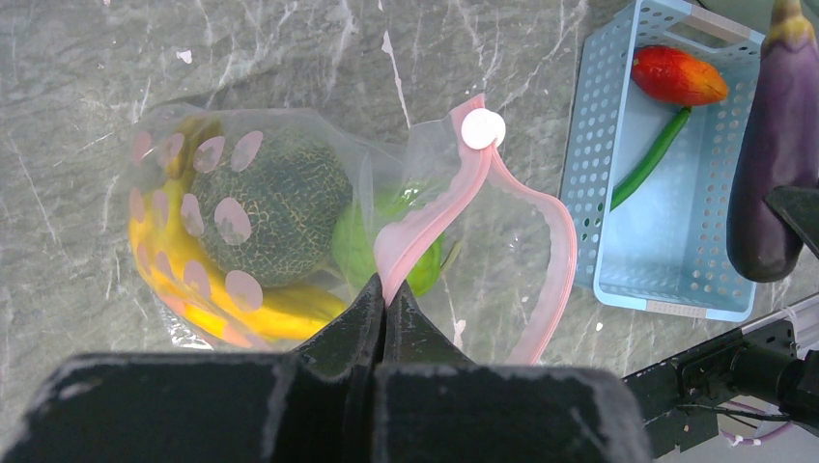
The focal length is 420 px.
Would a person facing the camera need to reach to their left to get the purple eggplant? yes
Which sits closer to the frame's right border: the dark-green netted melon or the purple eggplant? the purple eggplant
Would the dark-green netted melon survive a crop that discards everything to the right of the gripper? yes
